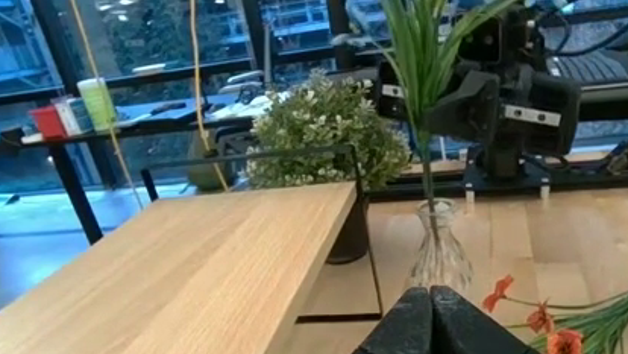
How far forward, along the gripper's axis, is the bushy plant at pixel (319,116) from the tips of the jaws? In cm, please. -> Roughly 42.8cm ahead of the tips.
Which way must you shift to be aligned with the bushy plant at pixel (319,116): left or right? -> My answer: left.
